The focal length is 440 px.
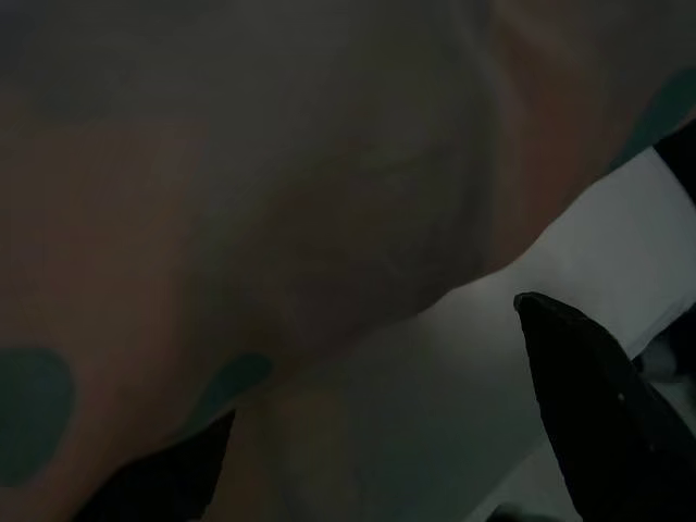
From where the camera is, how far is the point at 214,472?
0.085 metres
